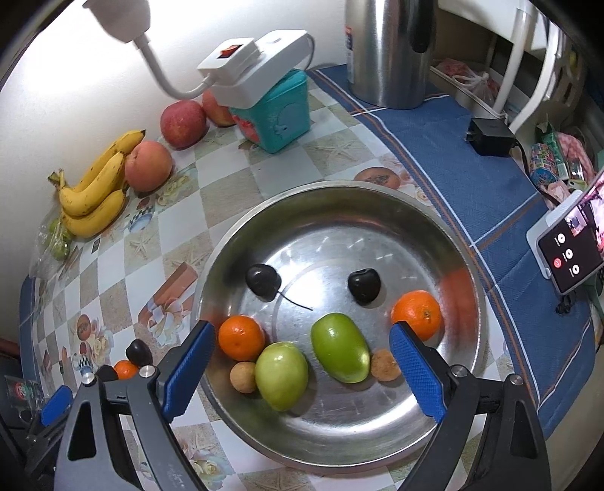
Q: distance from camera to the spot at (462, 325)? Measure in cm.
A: 14.5 centimeters.
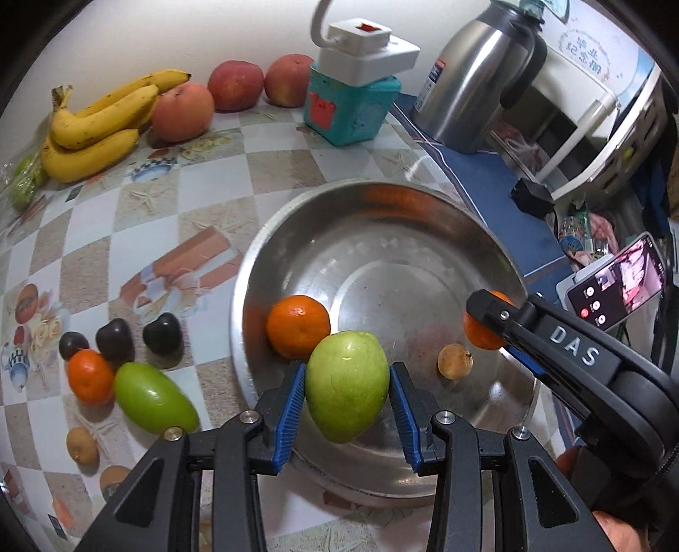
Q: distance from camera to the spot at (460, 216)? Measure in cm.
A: 20.2 centimeters.
